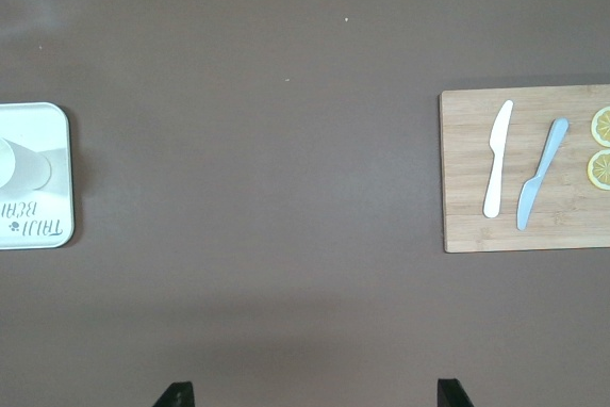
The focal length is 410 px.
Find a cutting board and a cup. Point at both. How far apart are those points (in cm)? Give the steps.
Cutting board: at (576, 214), depth: about 60.6 cm
Cup: at (25, 168), depth: about 57.2 cm
Offset across the image: about 79.4 cm
Depth offset = 60.6 - 57.2 = 3.4 cm
Distance = sqrt(offset across the image^2 + depth offset^2) = sqrt(79.4^2 + 3.4^2) = 79.5 cm
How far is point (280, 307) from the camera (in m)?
0.628
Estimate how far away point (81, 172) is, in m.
0.631
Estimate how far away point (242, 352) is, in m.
0.631
